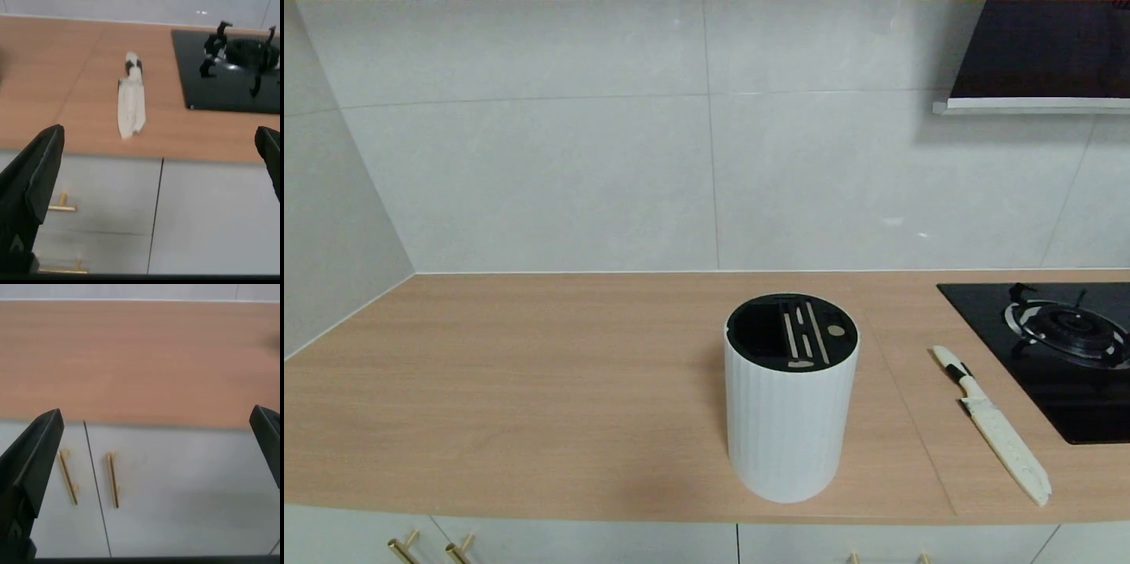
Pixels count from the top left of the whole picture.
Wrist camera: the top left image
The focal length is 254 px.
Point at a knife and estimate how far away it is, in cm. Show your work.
Location: (131, 93)
Opposite edges: (118, 95), (144, 95)
Size in the image = 144 - 118 = 26 px
Real size ~ 3.9 cm
Distance from the camera = focal length * real size / size in the image = 254 * 3.9 / 26 = 38.1 cm
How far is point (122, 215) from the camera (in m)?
0.49
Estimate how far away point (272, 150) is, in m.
0.11
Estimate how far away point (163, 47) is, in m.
0.56
